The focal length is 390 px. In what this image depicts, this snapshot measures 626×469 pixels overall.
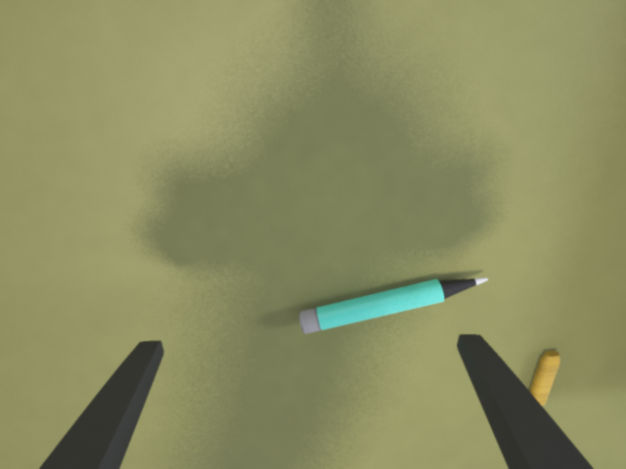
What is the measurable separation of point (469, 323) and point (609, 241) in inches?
2.95

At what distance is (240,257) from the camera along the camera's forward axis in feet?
0.564

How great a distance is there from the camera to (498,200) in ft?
0.549

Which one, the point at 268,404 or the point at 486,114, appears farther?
the point at 268,404

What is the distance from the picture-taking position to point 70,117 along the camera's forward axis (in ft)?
0.453

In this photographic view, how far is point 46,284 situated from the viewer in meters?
0.172

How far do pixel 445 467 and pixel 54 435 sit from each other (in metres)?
0.247

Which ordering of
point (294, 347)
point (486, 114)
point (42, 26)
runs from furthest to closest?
point (294, 347)
point (486, 114)
point (42, 26)

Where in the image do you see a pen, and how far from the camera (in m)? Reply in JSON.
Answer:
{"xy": [382, 303], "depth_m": 0.179}

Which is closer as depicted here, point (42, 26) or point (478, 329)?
point (42, 26)

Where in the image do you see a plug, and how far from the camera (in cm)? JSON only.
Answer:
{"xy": [545, 375], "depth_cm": 21.8}

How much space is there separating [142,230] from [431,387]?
0.583 feet

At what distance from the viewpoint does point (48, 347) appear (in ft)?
0.622

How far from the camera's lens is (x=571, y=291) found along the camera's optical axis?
19.6 cm

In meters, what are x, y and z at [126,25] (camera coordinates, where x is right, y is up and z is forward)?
(-0.060, 0.067, 0.125)

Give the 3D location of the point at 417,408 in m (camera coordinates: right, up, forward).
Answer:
(0.062, -0.105, 0.234)

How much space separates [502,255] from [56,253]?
19.7 cm

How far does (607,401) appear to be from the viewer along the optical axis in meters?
0.244

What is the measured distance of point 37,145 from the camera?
0.142m
